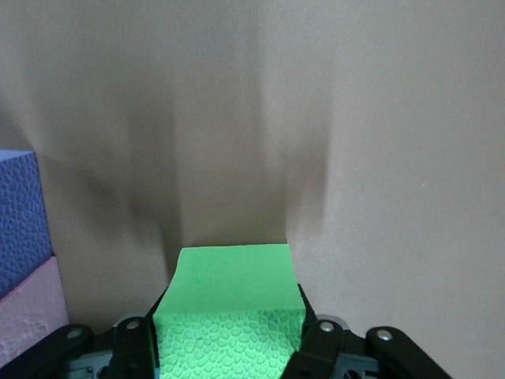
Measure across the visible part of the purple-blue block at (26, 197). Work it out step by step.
Actual span ≈ 6.2 cm
Edge pixels: (26, 151), (26, 278)
Apparent span = 278 - 151 = 127 px
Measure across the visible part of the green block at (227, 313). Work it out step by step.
Actual span ≈ 5.7 cm
Edge pixels: (153, 316), (304, 310)
Apparent span = sqrt((304 - 153)^2 + (316 - 310)^2) = 151 px
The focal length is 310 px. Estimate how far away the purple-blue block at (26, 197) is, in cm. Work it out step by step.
Distance from the camera = focal length * actual span / apparent span = 310 * 6.2 / 127 = 15.1 cm
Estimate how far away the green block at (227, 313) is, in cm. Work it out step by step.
Distance from the camera = focal length * actual span / apparent span = 310 * 5.7 / 151 = 11.7 cm
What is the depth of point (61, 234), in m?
0.167
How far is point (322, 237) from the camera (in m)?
0.173
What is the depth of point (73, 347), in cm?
10.0
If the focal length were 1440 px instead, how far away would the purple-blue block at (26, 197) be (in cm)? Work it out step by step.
Distance from the camera = focal length * actual span / apparent span = 1440 * 6.2 / 127 = 70.3 cm
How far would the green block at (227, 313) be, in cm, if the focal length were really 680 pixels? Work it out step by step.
Distance from the camera = focal length * actual span / apparent span = 680 * 5.7 / 151 = 25.7 cm
